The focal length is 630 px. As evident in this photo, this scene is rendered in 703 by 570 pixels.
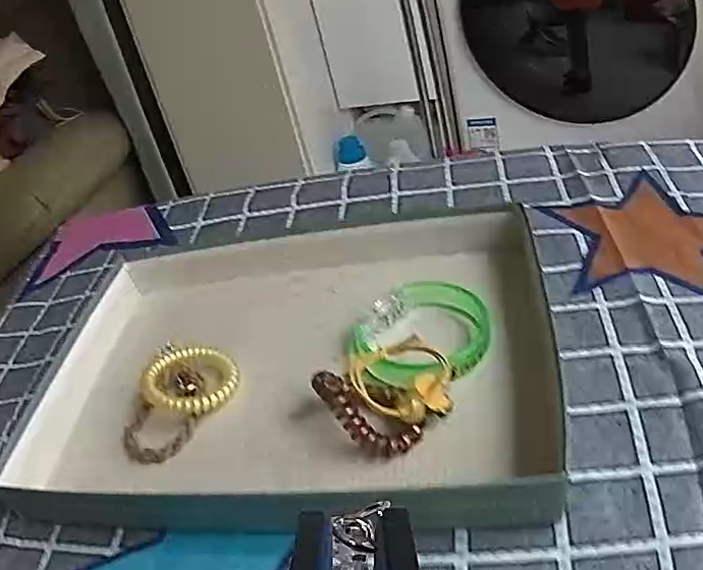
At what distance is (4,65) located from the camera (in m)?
1.070

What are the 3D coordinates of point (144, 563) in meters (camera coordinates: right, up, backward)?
(-0.101, -0.132, -0.269)

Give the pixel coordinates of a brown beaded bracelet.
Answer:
(365, 428)

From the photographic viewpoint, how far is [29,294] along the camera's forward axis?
52.0 centimetres

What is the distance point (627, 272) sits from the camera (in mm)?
361

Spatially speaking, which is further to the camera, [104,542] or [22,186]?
[22,186]

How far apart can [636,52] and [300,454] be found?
119.5 centimetres

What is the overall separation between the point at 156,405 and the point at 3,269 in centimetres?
83.0

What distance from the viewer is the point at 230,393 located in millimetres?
341

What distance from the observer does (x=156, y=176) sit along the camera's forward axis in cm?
127.7

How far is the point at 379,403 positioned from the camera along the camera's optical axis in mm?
300

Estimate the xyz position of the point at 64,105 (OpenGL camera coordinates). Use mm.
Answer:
(-617, 409, -1231)

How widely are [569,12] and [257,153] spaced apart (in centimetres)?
68.7

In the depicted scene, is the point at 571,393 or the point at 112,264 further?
the point at 112,264

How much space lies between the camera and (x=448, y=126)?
4.187ft

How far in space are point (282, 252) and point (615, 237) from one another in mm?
225

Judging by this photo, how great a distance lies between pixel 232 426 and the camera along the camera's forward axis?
0.326m

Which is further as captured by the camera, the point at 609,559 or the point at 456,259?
the point at 456,259
